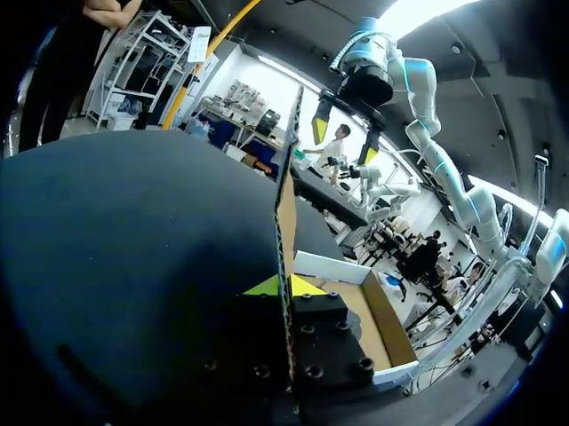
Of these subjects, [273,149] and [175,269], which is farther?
[273,149]

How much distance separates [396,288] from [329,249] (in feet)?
8.011

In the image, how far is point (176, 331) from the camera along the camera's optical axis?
0.109 m

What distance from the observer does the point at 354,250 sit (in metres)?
2.001

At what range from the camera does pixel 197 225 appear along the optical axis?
245 millimetres

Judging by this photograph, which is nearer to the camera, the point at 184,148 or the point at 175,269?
the point at 175,269

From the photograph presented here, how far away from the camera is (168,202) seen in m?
0.243

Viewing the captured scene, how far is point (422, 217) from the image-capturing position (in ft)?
16.975

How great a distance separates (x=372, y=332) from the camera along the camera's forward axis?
0.651 ft

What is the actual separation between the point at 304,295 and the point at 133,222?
8.24 inches

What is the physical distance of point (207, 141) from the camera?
396.9 cm

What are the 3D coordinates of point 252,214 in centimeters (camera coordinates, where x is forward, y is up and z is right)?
(38.1, -1.2, -6.8)

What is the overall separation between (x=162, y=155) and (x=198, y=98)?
4.431 m

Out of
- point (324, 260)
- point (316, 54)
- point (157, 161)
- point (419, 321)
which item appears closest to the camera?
point (324, 260)

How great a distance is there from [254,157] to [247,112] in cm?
132.9

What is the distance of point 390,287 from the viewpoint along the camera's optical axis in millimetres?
2090

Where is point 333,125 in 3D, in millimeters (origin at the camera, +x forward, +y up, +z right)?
(4482, 2180, 1253)

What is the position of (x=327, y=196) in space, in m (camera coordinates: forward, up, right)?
(1.388, 0.090, 0.312)

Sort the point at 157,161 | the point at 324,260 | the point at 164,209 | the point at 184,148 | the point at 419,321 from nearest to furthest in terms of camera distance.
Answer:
the point at 164,209
the point at 324,260
the point at 157,161
the point at 184,148
the point at 419,321

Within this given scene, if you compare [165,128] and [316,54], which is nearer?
[165,128]

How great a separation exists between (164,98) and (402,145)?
5968 millimetres

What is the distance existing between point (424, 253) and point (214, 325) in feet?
11.965

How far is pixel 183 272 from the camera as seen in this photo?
0.166 meters
